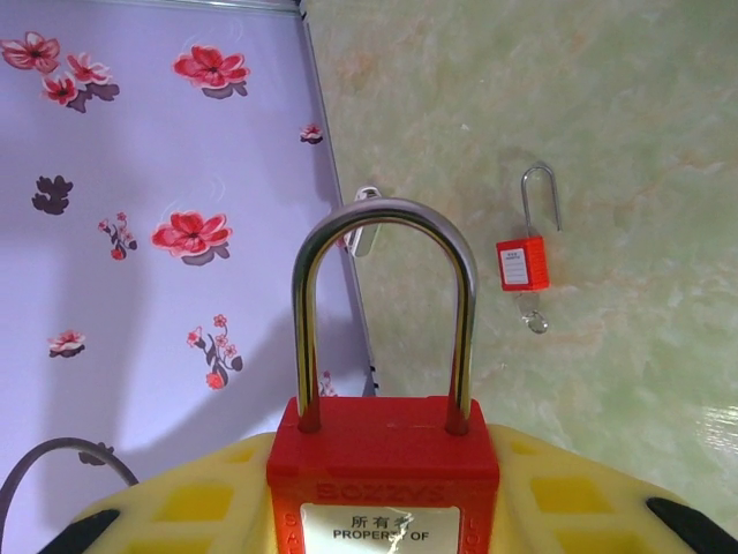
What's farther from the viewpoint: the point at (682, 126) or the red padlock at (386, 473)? point at (682, 126)
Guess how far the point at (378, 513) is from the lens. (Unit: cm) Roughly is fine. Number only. 7
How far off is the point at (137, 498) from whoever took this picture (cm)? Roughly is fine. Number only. 7
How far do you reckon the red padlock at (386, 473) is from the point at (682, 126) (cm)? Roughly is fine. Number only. 31
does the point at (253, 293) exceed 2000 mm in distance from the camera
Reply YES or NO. NO.
